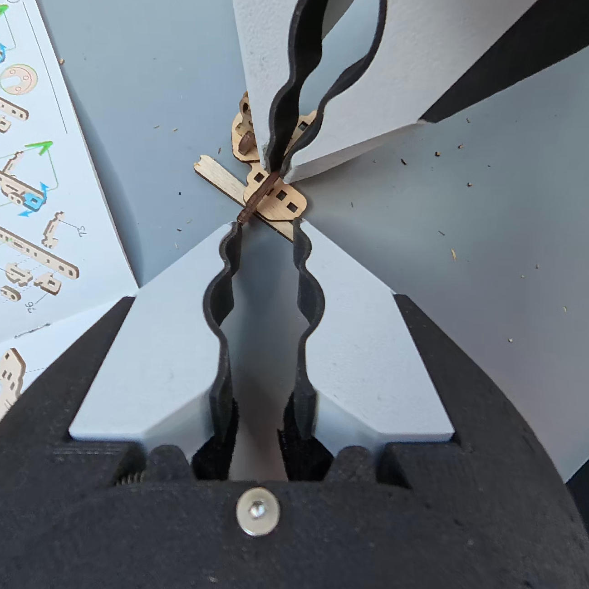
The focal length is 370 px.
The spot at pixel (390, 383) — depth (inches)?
3.0 inches
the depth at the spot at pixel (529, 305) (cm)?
17.8 centimetres
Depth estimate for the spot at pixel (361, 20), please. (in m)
0.173 metres
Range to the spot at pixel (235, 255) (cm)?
12.4 centimetres
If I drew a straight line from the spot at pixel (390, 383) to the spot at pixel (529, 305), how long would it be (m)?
0.136 metres
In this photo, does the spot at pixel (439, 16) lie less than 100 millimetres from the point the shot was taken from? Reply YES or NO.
YES
